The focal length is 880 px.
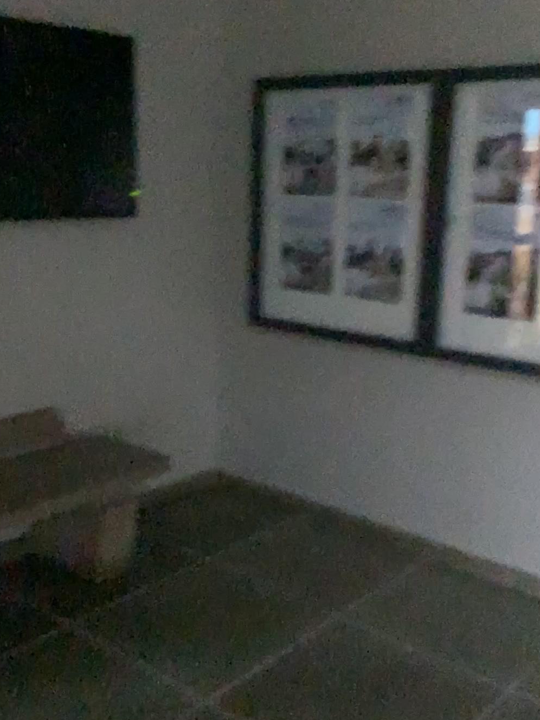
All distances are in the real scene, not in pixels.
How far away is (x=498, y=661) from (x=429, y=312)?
1389mm

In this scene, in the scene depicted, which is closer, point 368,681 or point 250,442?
point 368,681

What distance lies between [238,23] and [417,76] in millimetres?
1015

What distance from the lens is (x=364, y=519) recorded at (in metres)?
4.01

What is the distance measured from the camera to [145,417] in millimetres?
4113

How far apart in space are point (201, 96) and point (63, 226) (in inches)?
38.6

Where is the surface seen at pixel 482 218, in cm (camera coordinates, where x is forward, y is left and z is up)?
(339, -83, 55)

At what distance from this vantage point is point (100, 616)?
3181 millimetres

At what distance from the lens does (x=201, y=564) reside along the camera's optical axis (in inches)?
142

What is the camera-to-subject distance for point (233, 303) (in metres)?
4.36

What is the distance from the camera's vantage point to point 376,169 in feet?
12.1

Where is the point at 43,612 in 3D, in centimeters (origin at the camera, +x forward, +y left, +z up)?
(319, 82, -91)

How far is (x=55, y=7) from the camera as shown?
3360 millimetres

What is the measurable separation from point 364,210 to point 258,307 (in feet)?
2.51

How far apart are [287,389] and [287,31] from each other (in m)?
1.63

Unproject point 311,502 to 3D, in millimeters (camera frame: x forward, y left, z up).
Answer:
(4194, -199, -684)

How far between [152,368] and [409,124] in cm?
159

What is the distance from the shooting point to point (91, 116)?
3.50m

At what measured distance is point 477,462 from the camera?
3.57 metres
